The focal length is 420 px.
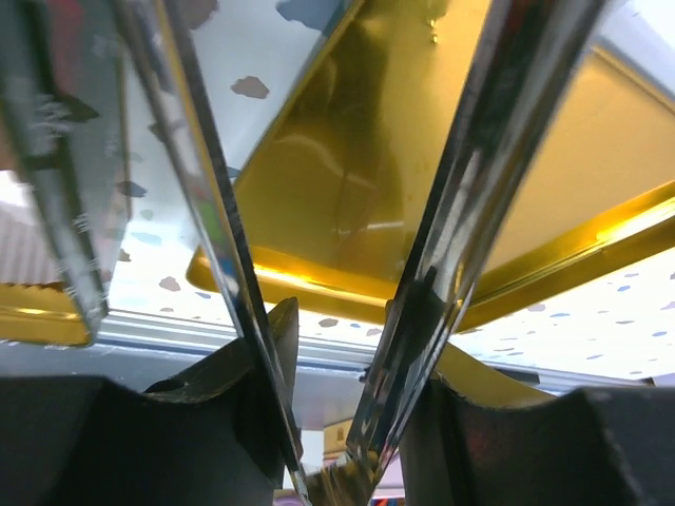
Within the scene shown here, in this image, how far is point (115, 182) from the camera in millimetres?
134

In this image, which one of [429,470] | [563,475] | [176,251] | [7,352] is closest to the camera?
[563,475]

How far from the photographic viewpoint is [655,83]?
0.118 metres

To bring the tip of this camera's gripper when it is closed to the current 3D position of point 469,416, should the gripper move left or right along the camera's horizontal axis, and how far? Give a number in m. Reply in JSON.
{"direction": "right", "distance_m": 0.016}

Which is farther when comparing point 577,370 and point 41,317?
point 577,370

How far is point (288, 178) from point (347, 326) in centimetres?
17.2

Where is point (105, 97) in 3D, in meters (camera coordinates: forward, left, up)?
(0.101, 0.059, 0.040)

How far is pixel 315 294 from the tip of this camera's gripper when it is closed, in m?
0.084

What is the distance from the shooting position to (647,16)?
101mm

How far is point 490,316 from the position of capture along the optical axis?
0.819 feet

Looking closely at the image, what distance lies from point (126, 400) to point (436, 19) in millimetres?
102

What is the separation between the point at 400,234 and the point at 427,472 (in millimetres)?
124

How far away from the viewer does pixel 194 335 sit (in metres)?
0.309

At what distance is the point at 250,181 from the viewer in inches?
6.01

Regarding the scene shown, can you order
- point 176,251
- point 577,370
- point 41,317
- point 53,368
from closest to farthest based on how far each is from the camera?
point 41,317, point 176,251, point 53,368, point 577,370

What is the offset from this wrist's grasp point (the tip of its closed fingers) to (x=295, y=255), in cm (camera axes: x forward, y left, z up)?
(5.5, 2.3, 2.0)

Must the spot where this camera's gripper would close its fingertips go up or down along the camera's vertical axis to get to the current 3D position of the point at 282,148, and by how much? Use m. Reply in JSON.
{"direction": "up", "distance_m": 0.055}

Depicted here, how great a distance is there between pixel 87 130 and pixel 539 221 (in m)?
0.170

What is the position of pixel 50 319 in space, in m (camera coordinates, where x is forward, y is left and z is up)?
(0.149, 0.107, -0.022)

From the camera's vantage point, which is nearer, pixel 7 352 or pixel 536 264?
pixel 536 264

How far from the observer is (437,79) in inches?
4.50

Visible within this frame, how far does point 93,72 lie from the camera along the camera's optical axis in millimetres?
86

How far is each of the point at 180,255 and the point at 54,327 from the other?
0.066 m

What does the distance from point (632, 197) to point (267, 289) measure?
0.170 metres

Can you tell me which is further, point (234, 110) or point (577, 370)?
point (577, 370)

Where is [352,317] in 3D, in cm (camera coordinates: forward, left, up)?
(24.3, -0.4, -3.4)

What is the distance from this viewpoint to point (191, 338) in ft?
1.029
